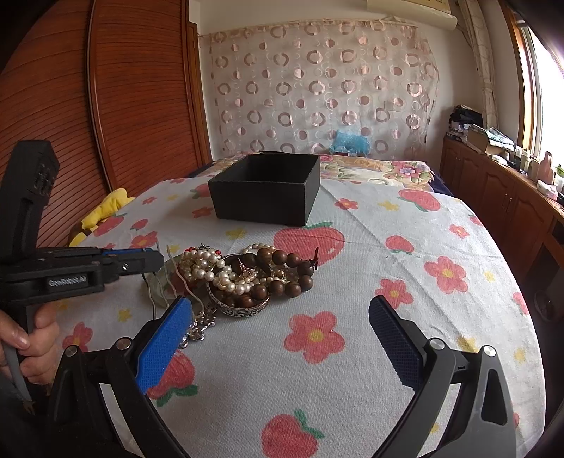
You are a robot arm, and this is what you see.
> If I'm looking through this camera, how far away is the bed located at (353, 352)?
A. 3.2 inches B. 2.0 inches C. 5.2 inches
C. 5.2 inches
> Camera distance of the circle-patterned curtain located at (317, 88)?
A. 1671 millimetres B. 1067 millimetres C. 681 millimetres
A. 1671 millimetres
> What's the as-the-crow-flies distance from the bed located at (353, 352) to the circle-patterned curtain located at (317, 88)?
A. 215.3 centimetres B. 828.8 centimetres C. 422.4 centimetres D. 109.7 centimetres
A. 215.3 centimetres
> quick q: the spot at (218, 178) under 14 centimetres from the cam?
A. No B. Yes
A. No
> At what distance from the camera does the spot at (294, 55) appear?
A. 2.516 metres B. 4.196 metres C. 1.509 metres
C. 1.509 metres
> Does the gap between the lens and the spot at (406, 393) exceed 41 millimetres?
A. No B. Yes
B. Yes
